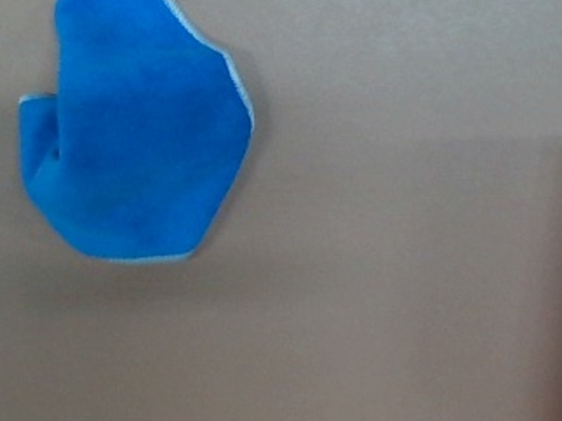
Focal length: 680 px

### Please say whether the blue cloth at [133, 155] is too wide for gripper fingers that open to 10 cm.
yes

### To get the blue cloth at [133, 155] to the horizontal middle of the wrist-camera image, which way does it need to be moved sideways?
right

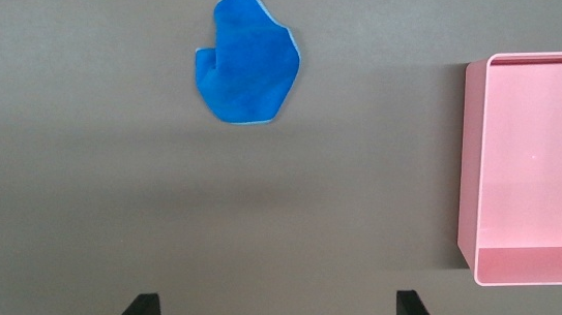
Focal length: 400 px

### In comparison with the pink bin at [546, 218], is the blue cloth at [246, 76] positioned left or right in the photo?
left

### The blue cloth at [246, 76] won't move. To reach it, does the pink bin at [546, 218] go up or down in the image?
up

